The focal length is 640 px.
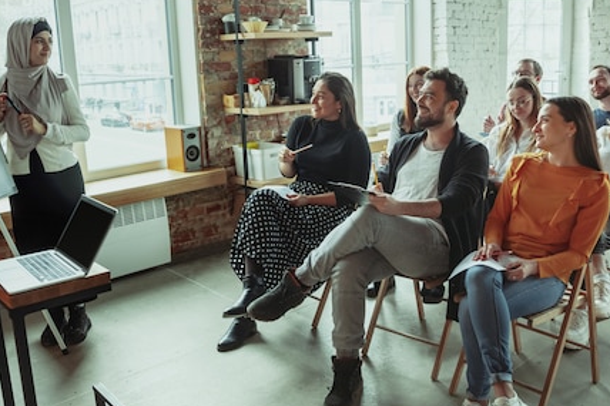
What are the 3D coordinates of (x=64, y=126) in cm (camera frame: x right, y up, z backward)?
(-119, 38, -319)

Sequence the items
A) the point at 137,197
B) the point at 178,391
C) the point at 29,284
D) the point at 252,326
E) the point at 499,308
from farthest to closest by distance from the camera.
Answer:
the point at 137,197, the point at 252,326, the point at 178,391, the point at 499,308, the point at 29,284

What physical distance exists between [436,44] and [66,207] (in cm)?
410

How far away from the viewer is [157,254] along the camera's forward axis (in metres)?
4.33

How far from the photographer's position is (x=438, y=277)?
267cm

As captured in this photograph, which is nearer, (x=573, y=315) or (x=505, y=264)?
(x=505, y=264)

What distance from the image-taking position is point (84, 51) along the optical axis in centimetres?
416

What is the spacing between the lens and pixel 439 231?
266 cm

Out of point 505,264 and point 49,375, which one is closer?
point 505,264

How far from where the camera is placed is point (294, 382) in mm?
2830

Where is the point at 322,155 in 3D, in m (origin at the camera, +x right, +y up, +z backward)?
(0.09, 0.25, -3.33)

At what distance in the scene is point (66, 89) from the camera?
3184mm

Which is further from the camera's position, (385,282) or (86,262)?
(385,282)

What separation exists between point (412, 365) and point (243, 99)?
232 cm

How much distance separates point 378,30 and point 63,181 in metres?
3.64

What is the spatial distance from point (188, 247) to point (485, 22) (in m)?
3.79

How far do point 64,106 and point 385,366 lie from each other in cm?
200

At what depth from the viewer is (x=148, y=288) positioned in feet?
13.2

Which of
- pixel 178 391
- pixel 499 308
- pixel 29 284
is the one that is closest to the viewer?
pixel 29 284

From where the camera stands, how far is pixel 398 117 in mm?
4042

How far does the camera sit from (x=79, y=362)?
309cm

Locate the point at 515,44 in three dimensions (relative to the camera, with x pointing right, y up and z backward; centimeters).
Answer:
(230, 173, -685)

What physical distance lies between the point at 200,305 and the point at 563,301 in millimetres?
2049
